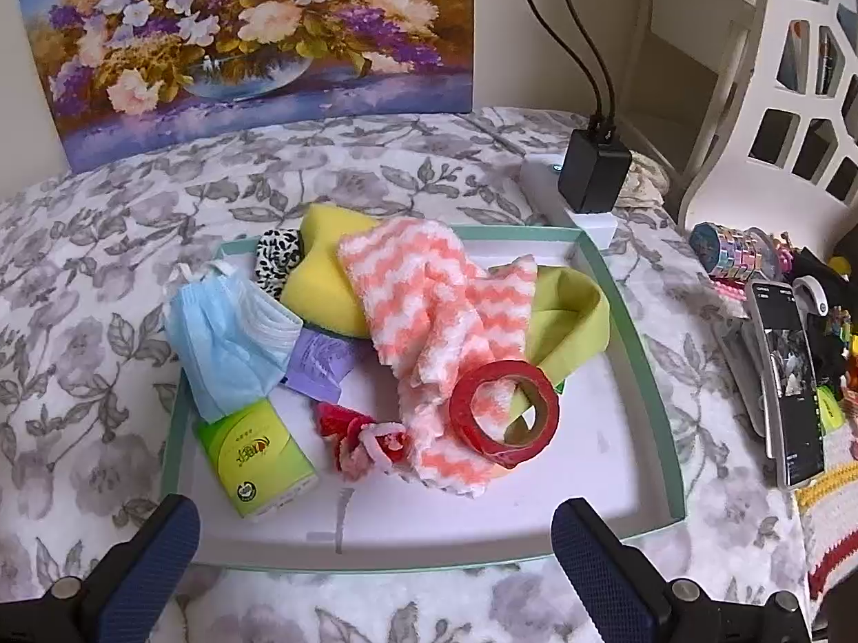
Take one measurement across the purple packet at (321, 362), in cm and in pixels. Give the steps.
True size ≈ 3.8 cm
Opposite edges: (309, 396), (332, 336)
Size in pixels = sqrt((332 - 309)^2 + (396 - 336)^2) = 64 px
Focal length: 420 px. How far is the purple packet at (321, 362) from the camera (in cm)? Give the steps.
Depth = focal length * true size / size in pixels = 420 * 3.8 / 64 = 24.9 cm
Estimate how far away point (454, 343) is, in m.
0.199
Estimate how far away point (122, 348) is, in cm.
29.9
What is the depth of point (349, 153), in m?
0.406
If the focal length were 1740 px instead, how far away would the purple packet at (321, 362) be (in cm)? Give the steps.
Depth = focal length * true size / size in pixels = 1740 * 3.8 / 64 = 103.3 cm
